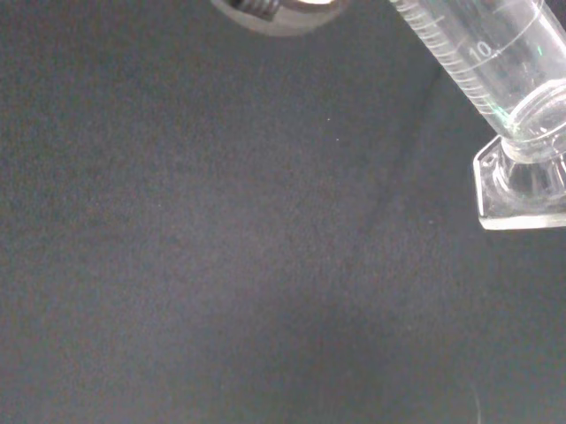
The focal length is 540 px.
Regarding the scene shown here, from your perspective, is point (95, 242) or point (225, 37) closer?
point (225, 37)

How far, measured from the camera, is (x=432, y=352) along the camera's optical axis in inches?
14.82

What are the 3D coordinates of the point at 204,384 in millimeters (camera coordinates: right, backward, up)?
(-52, -347, -110)

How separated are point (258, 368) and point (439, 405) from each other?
14.2 cm

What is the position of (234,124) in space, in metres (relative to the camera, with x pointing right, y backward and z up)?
(-0.027, -0.290, 0.048)

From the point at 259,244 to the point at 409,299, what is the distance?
0.111m

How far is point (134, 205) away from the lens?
0.295 meters

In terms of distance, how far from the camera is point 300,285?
33.5cm

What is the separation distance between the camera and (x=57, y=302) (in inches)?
12.06

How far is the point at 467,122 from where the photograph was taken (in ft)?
1.042

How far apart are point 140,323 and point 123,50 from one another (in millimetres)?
156

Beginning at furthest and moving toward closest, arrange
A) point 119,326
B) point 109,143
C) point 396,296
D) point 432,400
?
point 432,400 → point 396,296 → point 119,326 → point 109,143

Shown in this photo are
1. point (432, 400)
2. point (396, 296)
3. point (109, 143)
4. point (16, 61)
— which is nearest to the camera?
point (16, 61)

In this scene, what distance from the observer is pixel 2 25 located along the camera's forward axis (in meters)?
0.252

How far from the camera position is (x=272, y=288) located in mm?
332

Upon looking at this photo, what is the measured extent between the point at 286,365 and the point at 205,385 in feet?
0.176

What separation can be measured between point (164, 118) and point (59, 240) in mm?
88

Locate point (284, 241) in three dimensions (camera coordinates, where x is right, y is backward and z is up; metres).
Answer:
(-0.001, -0.322, -0.017)

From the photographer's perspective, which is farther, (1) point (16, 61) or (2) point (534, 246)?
(2) point (534, 246)

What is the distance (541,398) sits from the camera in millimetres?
416

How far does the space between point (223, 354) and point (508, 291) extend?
19.6cm

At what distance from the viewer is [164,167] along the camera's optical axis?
11.46 inches

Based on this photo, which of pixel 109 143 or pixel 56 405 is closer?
pixel 109 143
